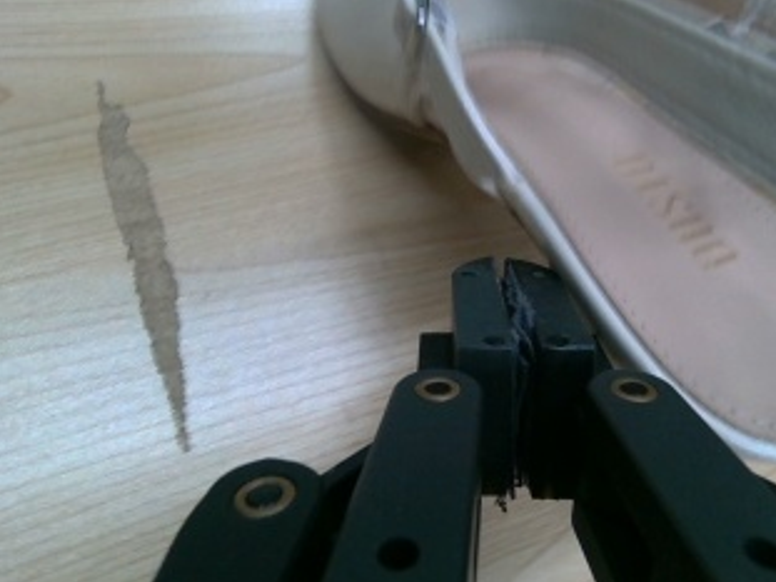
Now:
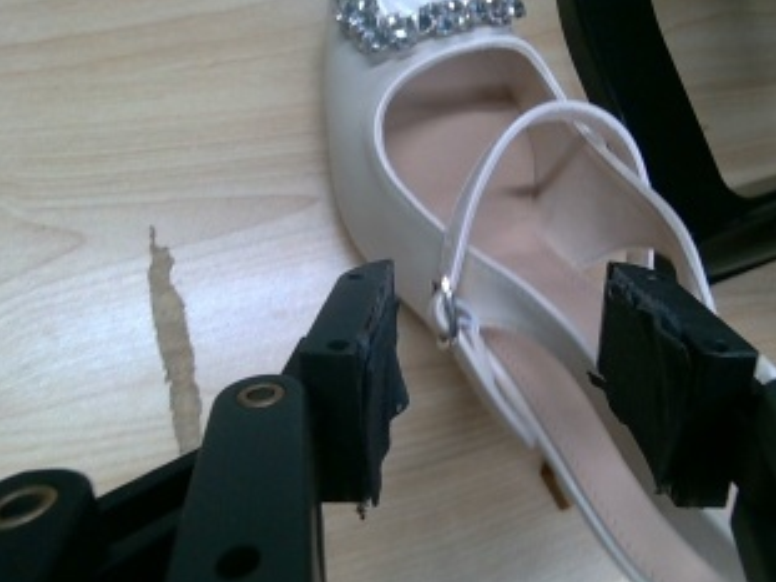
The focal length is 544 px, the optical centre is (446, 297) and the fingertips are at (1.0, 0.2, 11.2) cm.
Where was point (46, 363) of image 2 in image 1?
out of view
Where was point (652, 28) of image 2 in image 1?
out of view
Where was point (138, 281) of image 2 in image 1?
[84, 142]
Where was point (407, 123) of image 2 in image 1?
out of view
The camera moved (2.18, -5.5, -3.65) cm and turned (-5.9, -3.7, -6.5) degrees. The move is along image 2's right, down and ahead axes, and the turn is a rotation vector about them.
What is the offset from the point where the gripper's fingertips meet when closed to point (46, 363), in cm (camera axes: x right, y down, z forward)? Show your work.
In image 1: out of view, so can't triangulate
Estimated depth ≈ 15.6 cm
Right of the camera = (x − centre x) × depth ÷ focal length = (46 − 446) × 15.6 ÷ 544 = -11.5 cm
Down from the camera = (y − centre y) × depth ÷ focal length = (363 − 297) × 15.6 ÷ 544 = 1.9 cm
Offset = (right, down, depth) − fingertips = (-11.5, 1.9, 15.6) − (1.0, 0.2, 11.2) = (-12.5, 1.7, 4.4) cm
Between the fingers? no
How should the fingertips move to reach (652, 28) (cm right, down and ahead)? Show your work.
In image 1: out of view, so can't triangulate
Estimated depth ≈ 23.1 cm
Right of the camera = (x − centre x) × depth ÷ focal length = (652 − 446) × 23.1 ÷ 544 = 8.7 cm
Down from the camera = (y − centre y) × depth ÷ focal length = (28 − 297) × 23.1 ÷ 544 = -11.4 cm
Offset = (right, down, depth) − fingertips = (8.7, -11.4, 23.1) − (1.0, 0.2, 11.2) = (7.7, -11.6, 11.9) cm
Between the fingers? no
